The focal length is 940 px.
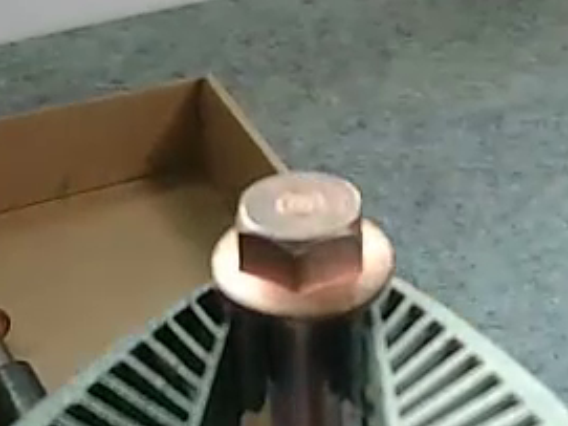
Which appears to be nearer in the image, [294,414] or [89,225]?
[294,414]

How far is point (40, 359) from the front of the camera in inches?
14.02

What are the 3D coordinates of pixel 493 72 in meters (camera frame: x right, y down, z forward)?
(0.126, -0.084, 0.559)

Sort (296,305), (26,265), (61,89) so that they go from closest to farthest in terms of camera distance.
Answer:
(296,305)
(26,265)
(61,89)

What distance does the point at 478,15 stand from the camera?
2.019ft

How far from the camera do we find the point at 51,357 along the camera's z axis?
1.172ft

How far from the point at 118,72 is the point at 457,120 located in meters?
0.187

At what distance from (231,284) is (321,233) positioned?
13 mm

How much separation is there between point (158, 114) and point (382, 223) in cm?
11.4

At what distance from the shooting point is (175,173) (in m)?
0.446

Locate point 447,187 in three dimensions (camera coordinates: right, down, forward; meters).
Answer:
(0.081, -0.012, 0.464)

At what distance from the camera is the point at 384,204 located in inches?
17.66

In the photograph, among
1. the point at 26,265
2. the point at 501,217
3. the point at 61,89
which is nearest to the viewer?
the point at 26,265

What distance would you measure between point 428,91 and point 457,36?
0.244ft

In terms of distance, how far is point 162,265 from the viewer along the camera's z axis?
399 millimetres

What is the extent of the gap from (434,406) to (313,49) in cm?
47.2

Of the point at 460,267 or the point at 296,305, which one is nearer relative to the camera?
the point at 296,305

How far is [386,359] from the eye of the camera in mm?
107

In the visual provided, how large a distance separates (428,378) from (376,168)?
1.216 ft

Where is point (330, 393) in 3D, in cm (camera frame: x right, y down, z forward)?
(0.6, 2.3, 12.1)

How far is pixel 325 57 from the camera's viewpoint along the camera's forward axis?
550 millimetres

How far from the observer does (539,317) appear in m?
0.402

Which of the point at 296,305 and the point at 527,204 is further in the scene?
the point at 527,204
